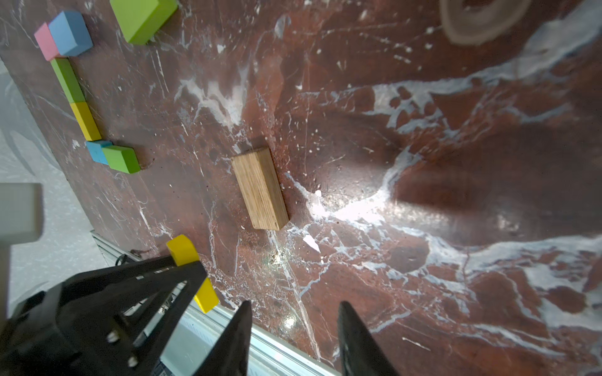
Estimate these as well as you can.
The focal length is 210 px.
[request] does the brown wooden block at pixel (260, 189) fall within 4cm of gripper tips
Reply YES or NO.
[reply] NO
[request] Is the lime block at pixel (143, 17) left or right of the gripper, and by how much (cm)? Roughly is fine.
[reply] left by 11
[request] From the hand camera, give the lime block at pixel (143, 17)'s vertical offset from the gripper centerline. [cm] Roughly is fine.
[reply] up by 12
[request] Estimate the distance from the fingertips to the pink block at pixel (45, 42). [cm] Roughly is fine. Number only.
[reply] 42
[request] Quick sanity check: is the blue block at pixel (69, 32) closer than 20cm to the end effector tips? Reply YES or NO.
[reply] NO
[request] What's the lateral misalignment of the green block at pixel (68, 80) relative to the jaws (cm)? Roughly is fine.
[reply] left by 31
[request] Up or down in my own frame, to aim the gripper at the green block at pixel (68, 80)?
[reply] up
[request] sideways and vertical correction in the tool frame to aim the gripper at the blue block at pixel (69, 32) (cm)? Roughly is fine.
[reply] left by 24 / up by 13
